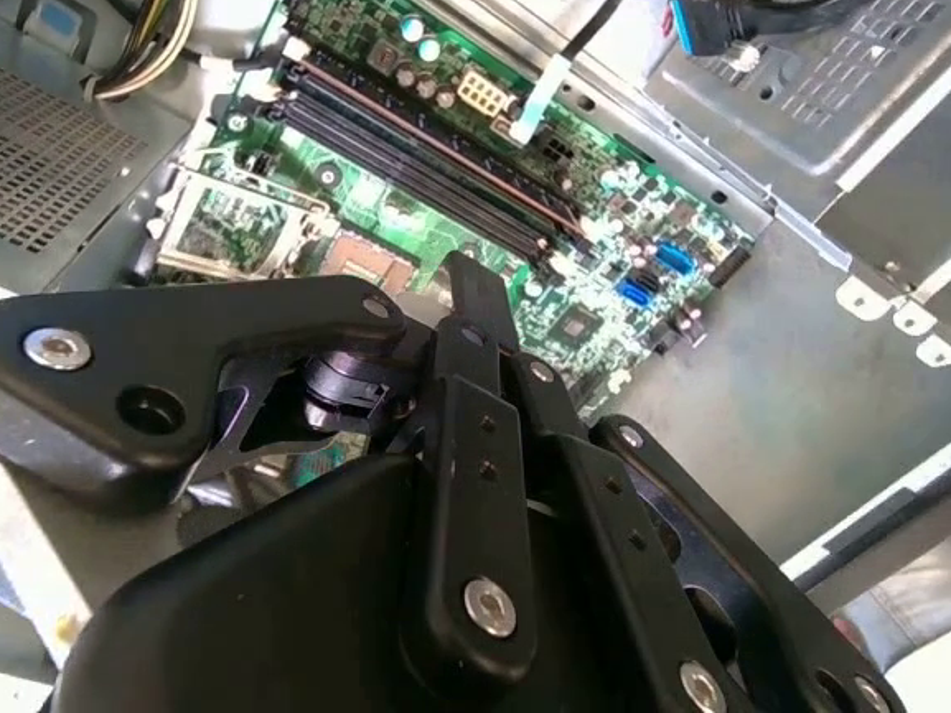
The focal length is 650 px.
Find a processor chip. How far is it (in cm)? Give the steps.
Location: (360, 259)
Endpoints: (330, 252), (409, 278)
Span in pixels = sqrt((409 - 330)^2 + (278 - 252)^2) = 83 px
Actual span: about 3.9 cm
Distance from the camera = focal length * actual span / span in pixels = 650 * 3.9 / 83 = 30.5 cm
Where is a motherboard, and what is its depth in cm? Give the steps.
Location: (370, 160)
Endpoints: (233, 102), (699, 340)
Span in pixels = sqrt((699 - 233)^2 + (340 - 102)^2) = 523 px
Actual span: about 24.7 cm
Distance from the camera = focal length * actual span / span in pixels = 650 * 24.7 / 523 = 30.7 cm
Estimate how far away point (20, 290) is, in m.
0.157
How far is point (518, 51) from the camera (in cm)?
27.5
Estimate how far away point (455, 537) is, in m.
0.069
